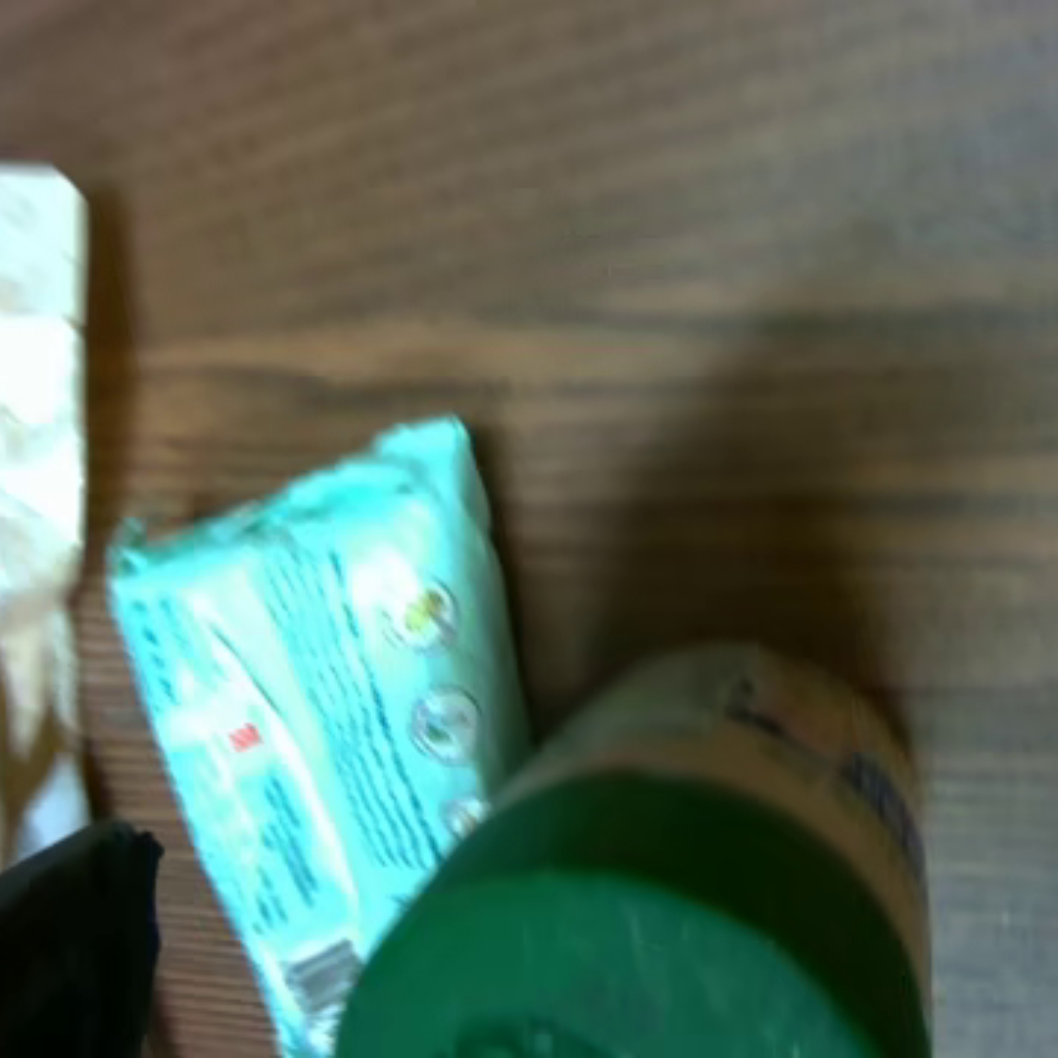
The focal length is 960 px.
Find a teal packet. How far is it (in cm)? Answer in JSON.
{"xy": [315, 606], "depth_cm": 15.9}
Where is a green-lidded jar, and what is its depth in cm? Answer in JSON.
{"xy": [674, 909], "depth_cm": 9.0}
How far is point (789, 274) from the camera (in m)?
0.161
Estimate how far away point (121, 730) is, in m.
0.212
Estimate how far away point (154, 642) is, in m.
0.166
